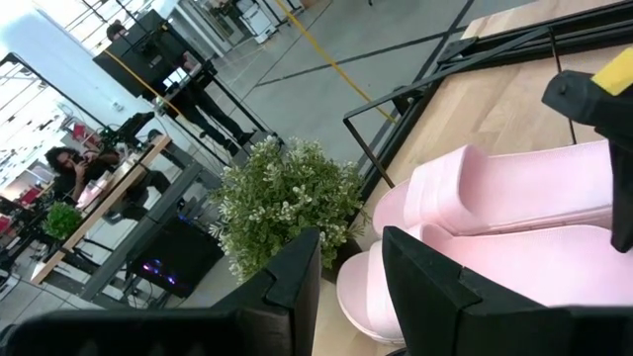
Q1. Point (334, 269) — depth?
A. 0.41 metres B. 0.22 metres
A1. A. 0.41 metres

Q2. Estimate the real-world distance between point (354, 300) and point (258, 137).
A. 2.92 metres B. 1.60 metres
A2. A. 2.92 metres

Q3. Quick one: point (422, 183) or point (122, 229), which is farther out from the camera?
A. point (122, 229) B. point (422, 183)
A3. A. point (122, 229)

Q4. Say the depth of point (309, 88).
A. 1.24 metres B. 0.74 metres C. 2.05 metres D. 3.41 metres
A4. D. 3.41 metres

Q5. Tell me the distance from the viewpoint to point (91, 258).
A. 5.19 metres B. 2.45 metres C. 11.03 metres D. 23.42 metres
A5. B. 2.45 metres

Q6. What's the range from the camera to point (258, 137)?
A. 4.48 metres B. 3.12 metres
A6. B. 3.12 metres

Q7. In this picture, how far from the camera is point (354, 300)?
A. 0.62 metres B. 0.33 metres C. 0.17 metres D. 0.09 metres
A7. B. 0.33 metres

